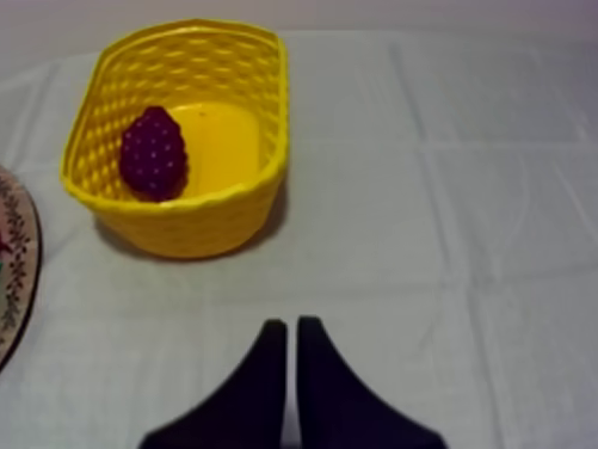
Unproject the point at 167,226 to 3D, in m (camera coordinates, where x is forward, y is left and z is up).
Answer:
(0.332, 0.096, -0.001)

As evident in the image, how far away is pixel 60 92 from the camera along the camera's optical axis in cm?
51.3

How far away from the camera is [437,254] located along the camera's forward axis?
0.417 meters

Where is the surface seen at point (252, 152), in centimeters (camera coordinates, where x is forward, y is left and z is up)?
(46.7, 4.7, 7.3)

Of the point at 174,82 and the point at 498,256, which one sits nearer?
the point at 498,256

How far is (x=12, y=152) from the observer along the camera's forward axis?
0.464 metres

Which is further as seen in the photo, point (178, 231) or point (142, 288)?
point (142, 288)

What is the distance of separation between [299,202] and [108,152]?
187 millimetres

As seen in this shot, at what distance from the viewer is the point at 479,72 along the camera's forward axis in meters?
0.562

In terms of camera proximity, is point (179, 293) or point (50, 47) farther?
point (50, 47)

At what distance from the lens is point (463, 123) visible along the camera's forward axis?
1.668 ft

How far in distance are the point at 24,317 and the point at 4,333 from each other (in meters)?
0.026

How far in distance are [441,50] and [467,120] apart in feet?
0.433

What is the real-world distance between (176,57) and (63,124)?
16.2cm

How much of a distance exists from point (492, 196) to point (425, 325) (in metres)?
0.167

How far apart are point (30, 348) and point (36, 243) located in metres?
0.101

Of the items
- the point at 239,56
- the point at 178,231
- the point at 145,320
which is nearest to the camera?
the point at 178,231

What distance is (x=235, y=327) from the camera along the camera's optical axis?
0.374 metres

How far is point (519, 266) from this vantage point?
16.26 inches

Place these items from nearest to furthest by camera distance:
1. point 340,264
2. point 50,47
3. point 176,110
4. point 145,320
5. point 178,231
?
point 178,231 < point 145,320 < point 340,264 < point 176,110 < point 50,47

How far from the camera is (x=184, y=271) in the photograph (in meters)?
0.398

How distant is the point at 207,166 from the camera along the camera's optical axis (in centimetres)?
45.7

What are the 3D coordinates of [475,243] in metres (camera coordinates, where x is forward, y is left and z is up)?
(0.425, -0.170, -0.018)
